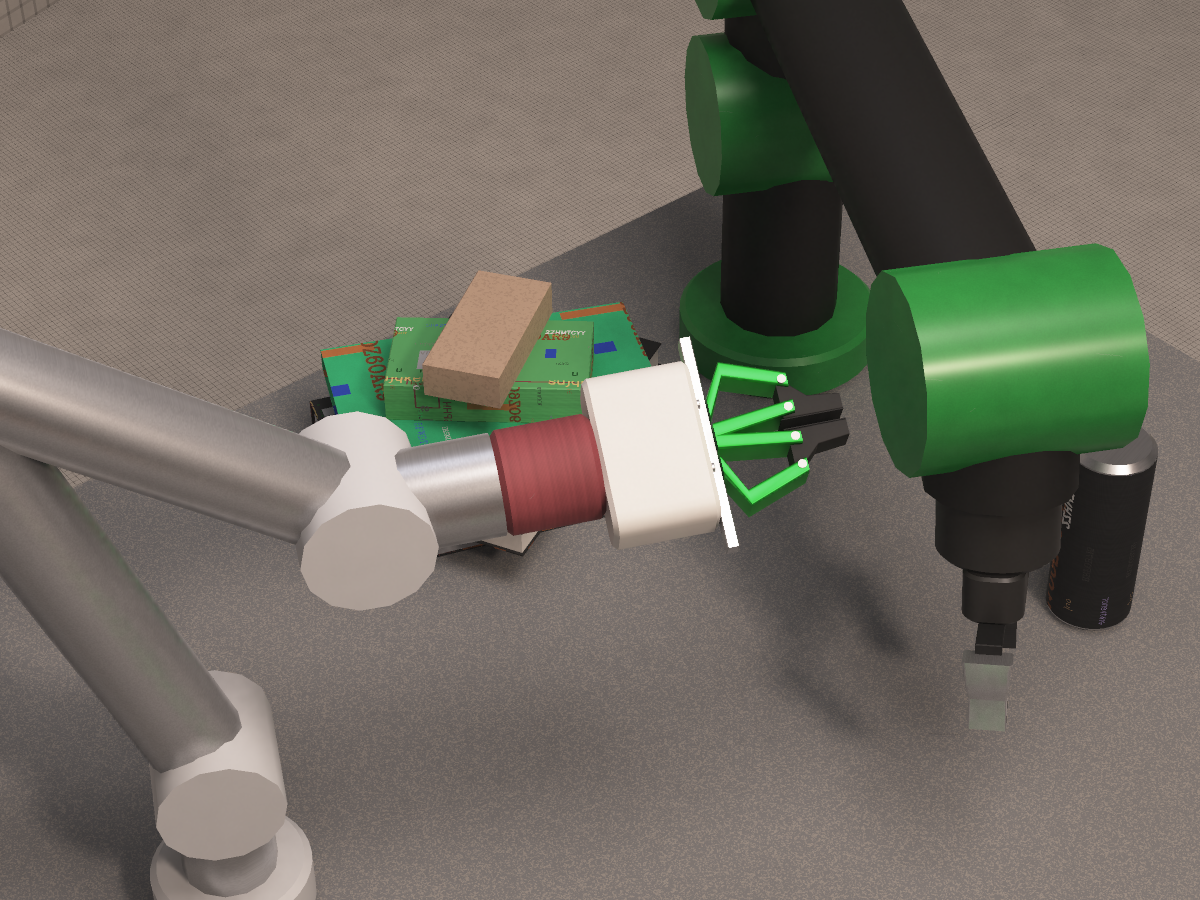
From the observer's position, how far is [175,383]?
3.177m

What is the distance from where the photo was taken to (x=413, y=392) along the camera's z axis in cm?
154.6

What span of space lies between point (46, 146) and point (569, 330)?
2.234 metres

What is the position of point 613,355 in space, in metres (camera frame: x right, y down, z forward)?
(0.009, -0.063, 1.613)

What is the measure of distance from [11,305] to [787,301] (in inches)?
75.00

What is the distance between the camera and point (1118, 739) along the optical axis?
1429 mm

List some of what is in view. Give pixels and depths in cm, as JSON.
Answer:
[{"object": "box", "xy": [487, 339], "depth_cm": 153.6}]

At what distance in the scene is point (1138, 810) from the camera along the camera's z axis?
138.6 centimetres

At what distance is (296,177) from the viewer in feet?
11.672

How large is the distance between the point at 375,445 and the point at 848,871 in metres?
0.385

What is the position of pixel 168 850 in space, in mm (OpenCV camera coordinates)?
(-237, 220, 1324)

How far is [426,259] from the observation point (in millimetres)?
3391

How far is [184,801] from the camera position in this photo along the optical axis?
1.230 m

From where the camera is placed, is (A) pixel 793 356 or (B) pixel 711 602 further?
(A) pixel 793 356

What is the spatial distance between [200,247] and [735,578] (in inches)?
79.66

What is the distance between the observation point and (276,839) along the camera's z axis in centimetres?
133.0

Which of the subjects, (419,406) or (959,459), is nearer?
(959,459)

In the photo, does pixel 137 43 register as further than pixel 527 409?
Yes
